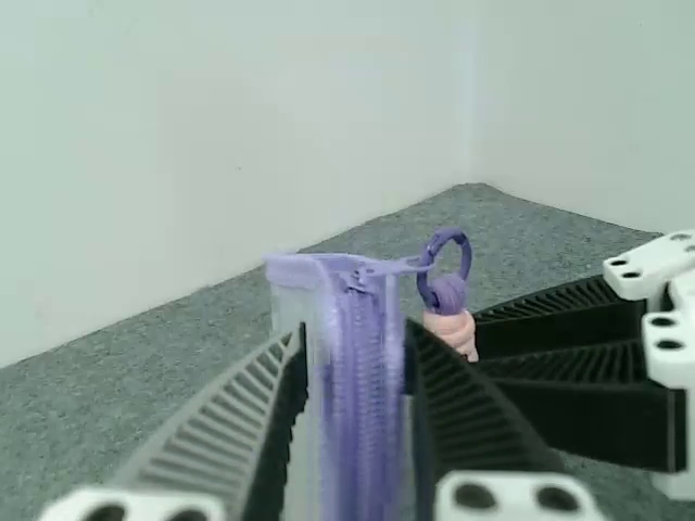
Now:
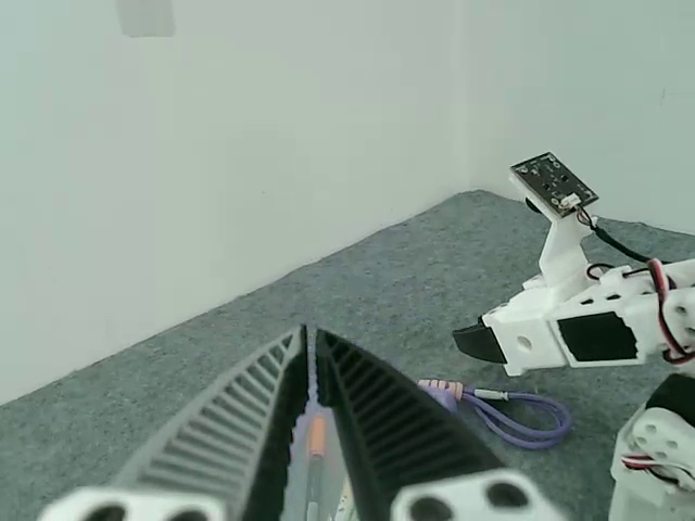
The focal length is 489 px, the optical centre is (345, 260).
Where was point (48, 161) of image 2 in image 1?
out of view
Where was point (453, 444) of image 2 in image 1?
on the gripper
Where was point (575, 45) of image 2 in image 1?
[602, 25]
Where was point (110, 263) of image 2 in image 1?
[44, 241]
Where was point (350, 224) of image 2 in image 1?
[336, 211]
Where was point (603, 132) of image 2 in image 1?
[625, 127]
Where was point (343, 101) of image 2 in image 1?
[338, 69]
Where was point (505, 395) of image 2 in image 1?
hidden
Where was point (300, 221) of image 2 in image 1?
[280, 205]
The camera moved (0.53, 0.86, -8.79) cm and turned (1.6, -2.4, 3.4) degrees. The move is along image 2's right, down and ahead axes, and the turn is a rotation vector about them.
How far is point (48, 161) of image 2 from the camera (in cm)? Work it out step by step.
Same point in image 1: out of view, so can't triangulate
Depth by eye ≈ 49.7 cm
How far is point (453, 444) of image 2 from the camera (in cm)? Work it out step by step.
Same point in image 1: it moves with the camera, so can't triangulate
Depth by eye ≈ 8.8 cm
